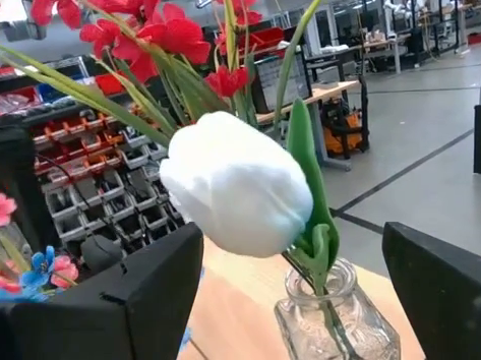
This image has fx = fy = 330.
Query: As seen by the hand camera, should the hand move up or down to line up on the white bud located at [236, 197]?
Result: up
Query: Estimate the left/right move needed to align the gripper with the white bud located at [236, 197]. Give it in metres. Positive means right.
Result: -0.019
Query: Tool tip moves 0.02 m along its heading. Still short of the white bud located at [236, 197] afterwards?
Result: nope
